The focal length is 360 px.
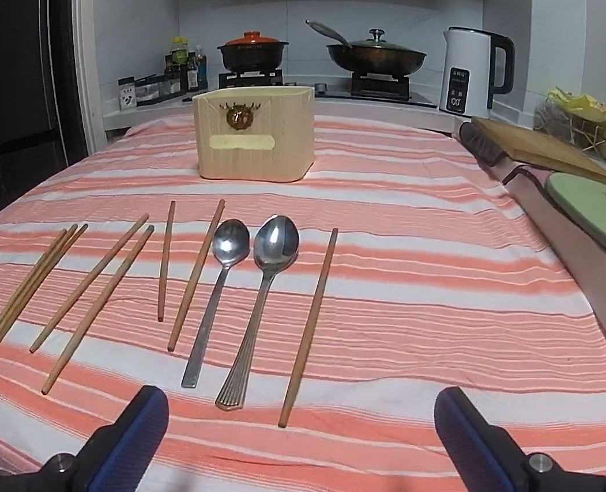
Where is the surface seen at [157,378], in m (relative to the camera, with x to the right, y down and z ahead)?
(-0.086, 0.076, 0.186)

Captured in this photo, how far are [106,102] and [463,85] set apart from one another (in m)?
0.972

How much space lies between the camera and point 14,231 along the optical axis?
37.1 cm

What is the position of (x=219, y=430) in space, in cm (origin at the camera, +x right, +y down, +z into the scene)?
(-4.2, 9.2, 15.7)

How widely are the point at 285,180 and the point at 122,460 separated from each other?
1.371ft

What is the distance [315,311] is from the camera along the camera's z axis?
0.241m

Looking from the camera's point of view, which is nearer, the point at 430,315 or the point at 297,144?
the point at 430,315

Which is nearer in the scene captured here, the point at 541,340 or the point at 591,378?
the point at 591,378

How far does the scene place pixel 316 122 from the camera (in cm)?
76.7

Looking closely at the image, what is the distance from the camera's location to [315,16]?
112.9 cm

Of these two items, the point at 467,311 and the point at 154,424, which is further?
the point at 467,311

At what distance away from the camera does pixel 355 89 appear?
3.229 ft

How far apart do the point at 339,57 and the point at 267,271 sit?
2.893ft

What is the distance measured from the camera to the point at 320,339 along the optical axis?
21.7 centimetres

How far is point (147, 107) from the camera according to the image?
916 millimetres

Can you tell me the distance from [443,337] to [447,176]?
1.082 ft

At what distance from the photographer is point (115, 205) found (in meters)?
0.411

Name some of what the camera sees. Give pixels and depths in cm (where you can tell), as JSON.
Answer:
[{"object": "beige holder box", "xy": [253, 139], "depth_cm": 43.9}, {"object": "cutting board", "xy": [536, 141]}, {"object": "single chopstick", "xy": [309, 325], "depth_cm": 22.8}, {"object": "kettle", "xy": [473, 72], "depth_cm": 68.4}]
